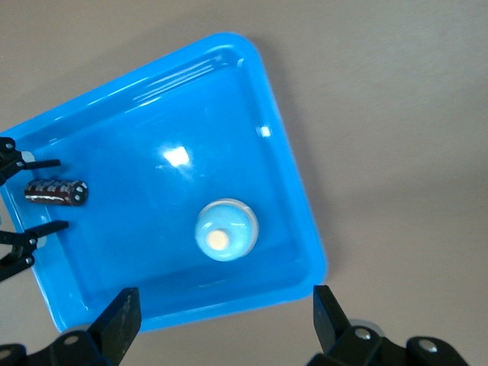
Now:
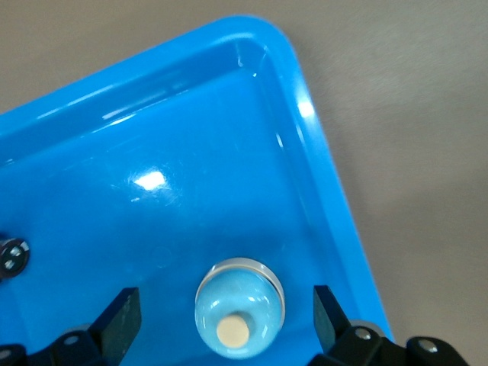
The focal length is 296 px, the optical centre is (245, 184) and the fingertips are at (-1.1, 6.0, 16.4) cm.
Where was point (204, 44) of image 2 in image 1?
[200, 53]
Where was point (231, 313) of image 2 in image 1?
[216, 229]
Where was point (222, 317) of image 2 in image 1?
[210, 231]
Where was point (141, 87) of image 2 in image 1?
[159, 81]
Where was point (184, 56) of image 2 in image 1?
[187, 61]
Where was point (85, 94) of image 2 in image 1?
[122, 87]
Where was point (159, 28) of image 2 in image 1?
[171, 38]
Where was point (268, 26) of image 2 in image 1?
[243, 39]
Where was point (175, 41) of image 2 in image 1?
[181, 51]
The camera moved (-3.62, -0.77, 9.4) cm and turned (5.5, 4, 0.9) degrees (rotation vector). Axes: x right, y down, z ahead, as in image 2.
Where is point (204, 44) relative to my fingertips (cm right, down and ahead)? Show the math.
Match in image 1: (200, 53)
Lens distortion: small
Without the rotation = (200, 53) rotated by (-5.5, -4, -0.9) degrees = (179, 85)
Parallax in y = 85 - 44 = 41 px
Pixels from centre = 85 - 184 = -99 px
Depth = (focal length * move down - pixels from centre * move ahead) / parallax = (296 * (-0.77) - (-99) * 9.4) / 41 = (-227.92 - (-930.6)) / 41 = 702.68 / 41 = 17.1 cm
Right of the camera = (x - centre x) * depth / focal length = (204 - 245) * 17.1 / 296 = -2.4 cm
Down from the camera = (y - centre y) * depth / focal length = (44 - 184) * 17.1 / 296 = -8.1 cm
Offset = (right, down, depth) - fingertips = (-2.4, -8.1, 17.1) - (-1.1, 6.0, 16.4) = (-1.3, -14.1, 0.7) cm
Between the fingers? no
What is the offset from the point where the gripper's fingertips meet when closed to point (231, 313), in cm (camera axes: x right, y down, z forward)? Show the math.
Match in image 1: (216, 229)
Lens distortion: small
Without the rotation = (216, 229) rotated by (-5.5, -4, -0.9) degrees = (195, 260)
Parallax in y = 260 - 313 = -53 px
Pixels from centre = 260 - 184 = 76 px
Depth = (focal length * move down - pixels from centre * move ahead) / parallax = (296 * (-0.77) - 76 * 9.4) / (-53) = (-227.92 - 714.4) / (-53) = -942.32 / (-53) = 17.8 cm
Right of the camera = (x - centre x) * depth / focal length = (231 - 245) * 17.8 / 296 = -0.8 cm
Down from the camera = (y - centre y) * depth / focal length = (313 - 184) * 17.8 / 296 = 7.8 cm
Offset = (right, down, depth) - fingertips = (-0.8, 7.8, 17.8) - (-1.1, 6.0, 16.4) = (0.3, 1.8, 1.4) cm
Between the fingers? no
